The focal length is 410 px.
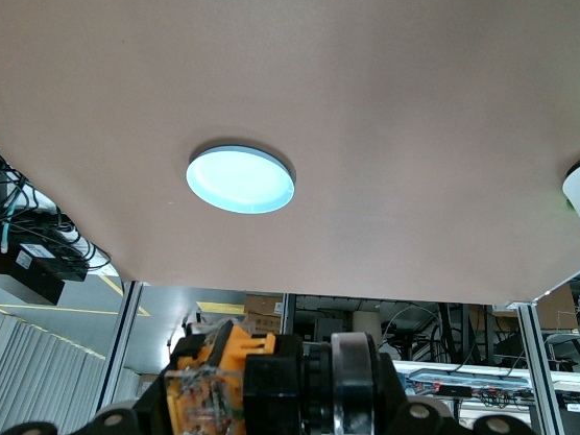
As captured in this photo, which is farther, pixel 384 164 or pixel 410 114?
pixel 384 164

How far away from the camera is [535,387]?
3.584 feet

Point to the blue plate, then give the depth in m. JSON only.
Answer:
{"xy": [240, 179], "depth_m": 0.704}

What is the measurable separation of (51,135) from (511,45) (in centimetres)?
66.0

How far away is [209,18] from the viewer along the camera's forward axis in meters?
0.449

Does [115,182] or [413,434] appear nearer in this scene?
[413,434]

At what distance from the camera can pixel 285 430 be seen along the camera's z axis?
0.121 m

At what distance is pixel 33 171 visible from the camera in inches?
29.21

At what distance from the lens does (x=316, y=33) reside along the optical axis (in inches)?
17.85

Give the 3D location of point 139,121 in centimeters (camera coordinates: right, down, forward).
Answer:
(-22.1, -14.1, 60.3)

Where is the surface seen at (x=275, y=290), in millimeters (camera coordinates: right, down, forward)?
(-40, 214, 1183)

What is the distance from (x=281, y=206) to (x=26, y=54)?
0.424m

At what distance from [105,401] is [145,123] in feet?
2.667

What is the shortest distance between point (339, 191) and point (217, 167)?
0.704ft

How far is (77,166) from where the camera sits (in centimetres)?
71.4

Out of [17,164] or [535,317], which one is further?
[535,317]

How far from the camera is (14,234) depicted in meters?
0.920

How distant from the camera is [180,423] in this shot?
0.414ft
